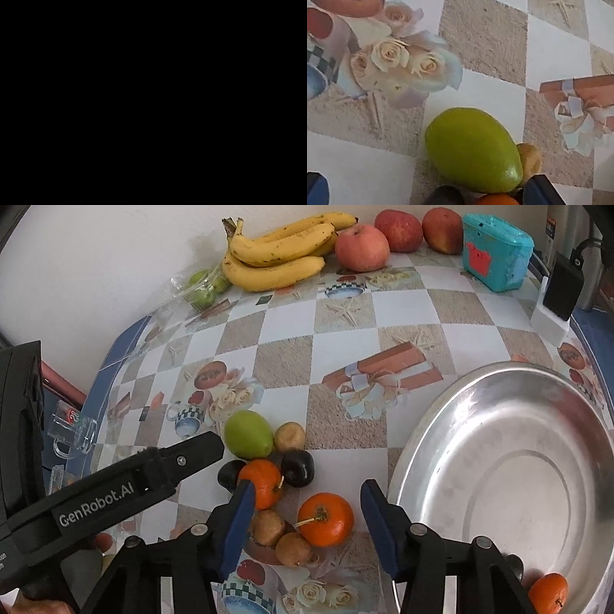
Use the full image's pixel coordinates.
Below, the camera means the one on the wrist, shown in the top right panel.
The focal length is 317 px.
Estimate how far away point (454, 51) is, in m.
0.200
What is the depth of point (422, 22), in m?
0.200
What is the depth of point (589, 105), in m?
0.220
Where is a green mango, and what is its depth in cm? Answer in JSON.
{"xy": [472, 156], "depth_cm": 14.8}
